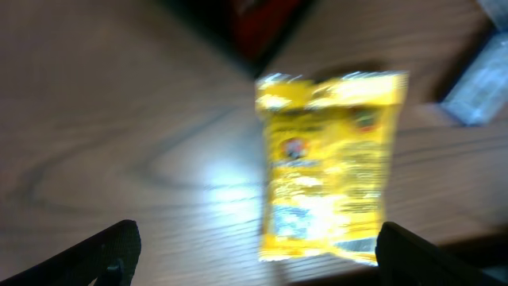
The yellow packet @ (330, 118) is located fourteen centimetres from the end effector's fingertips.
